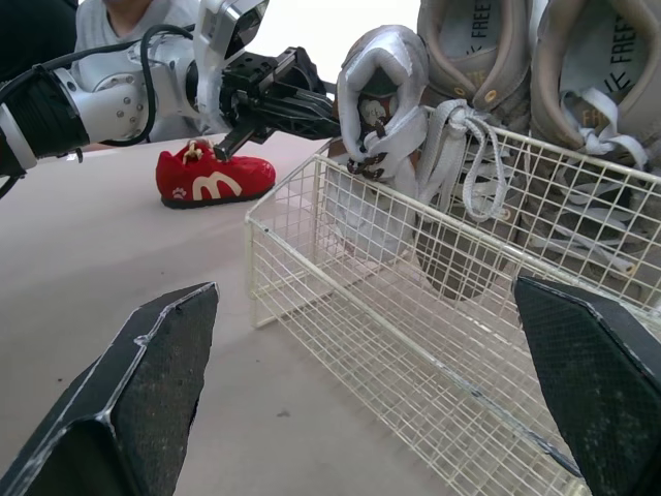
Prompt: Distance of the spot at pixel 154,434 from the lens?
Response: About 6.6 cm.

Prompt: For this image, determine the depth of the spot at pixel 548,259.
Response: The depth is 27.6 cm.

Prompt: Where along the depth axis is the spot at pixel 278,385, counting from the camera?
Response: 30.2 cm from the camera.

Prompt: Depth reading at the spot at pixel 334,212?
Response: Estimated at 30.8 cm.

Prompt: What's the distance between the spot at pixel 386,153 and the spot at pixel 154,434?
Response: approx 21.6 cm

